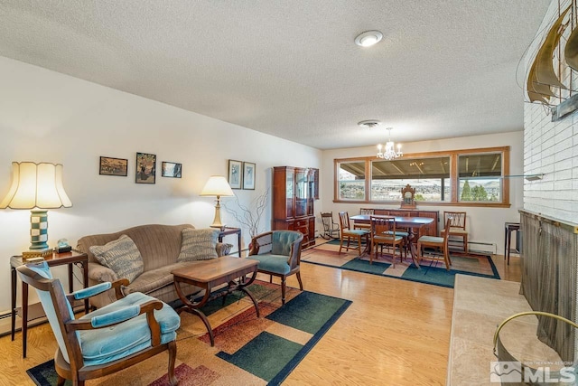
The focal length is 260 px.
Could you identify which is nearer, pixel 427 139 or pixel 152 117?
pixel 152 117

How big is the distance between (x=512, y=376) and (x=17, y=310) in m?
3.62

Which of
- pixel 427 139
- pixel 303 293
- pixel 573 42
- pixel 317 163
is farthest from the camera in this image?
pixel 317 163

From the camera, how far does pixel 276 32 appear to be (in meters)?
2.04

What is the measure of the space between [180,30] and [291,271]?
2636 mm

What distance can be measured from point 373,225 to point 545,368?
380cm

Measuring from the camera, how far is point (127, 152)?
330cm

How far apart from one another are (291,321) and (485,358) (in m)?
1.59

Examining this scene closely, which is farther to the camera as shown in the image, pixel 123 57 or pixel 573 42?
pixel 123 57

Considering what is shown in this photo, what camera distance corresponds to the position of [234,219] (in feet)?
15.6

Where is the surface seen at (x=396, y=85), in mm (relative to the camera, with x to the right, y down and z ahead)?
(1229, -1224, 3006)

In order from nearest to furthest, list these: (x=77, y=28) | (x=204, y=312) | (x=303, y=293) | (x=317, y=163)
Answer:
1. (x=77, y=28)
2. (x=204, y=312)
3. (x=303, y=293)
4. (x=317, y=163)

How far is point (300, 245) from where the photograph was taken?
3.41 m

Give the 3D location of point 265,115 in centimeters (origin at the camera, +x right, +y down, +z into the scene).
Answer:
(-37, -124, 421)

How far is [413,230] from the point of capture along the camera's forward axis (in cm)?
574

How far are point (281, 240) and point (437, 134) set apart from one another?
4.12 metres

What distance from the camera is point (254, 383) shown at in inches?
70.9

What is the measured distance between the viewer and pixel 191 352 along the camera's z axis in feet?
7.09

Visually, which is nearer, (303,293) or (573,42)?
(573,42)

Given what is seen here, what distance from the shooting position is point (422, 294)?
3.36m

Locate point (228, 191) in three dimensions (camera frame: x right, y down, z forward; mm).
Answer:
(-882, -27, 3877)

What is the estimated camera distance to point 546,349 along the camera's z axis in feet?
5.81

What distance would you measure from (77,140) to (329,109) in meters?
3.15
